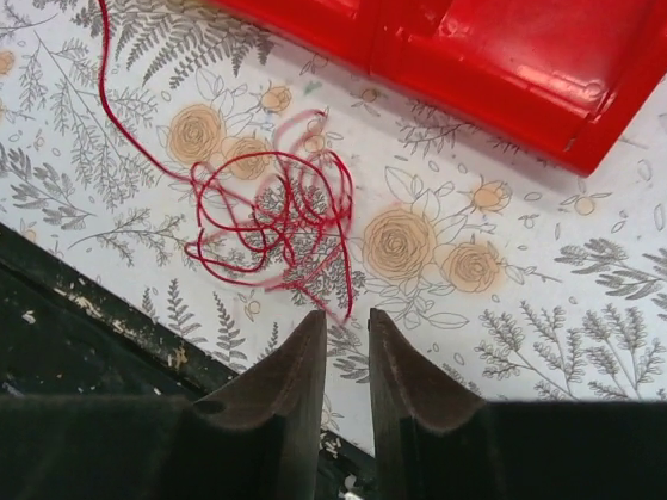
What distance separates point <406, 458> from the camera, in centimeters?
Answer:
Roughly 4.8 centimeters
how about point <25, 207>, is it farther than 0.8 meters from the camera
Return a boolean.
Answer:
False
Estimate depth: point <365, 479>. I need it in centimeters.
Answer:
Roughly 25.2 centimeters
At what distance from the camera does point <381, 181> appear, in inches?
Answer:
Roughly 10.4 inches
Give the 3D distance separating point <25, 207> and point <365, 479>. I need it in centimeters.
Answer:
Roughly 28.9 centimeters
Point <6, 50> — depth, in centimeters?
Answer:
Roughly 35.2 centimeters
